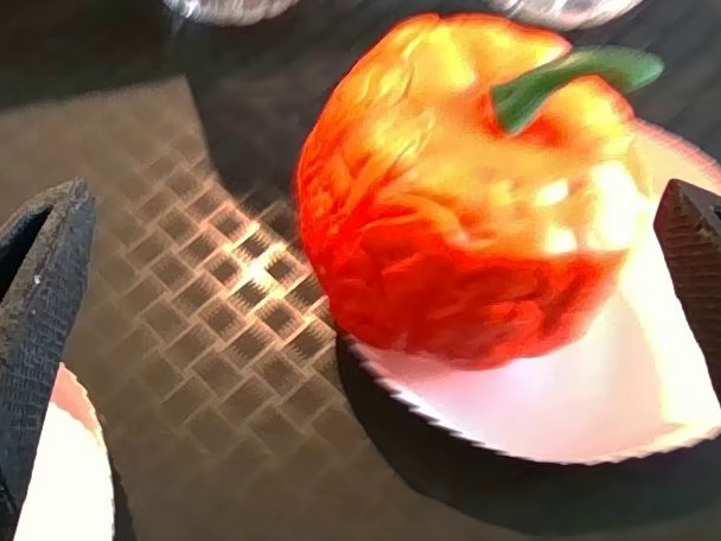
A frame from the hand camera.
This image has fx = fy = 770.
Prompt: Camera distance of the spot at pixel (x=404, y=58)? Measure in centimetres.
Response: The depth is 16.3 centimetres.

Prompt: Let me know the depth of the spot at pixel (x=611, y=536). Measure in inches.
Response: It's 7.1 inches away.

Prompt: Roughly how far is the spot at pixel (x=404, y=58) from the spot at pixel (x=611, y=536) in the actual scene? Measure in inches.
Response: They're about 4.5 inches apart.

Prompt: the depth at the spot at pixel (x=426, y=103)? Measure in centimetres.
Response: About 15.9 centimetres.

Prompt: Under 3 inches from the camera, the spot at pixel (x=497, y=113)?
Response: No

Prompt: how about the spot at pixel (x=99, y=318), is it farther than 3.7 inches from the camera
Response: Yes

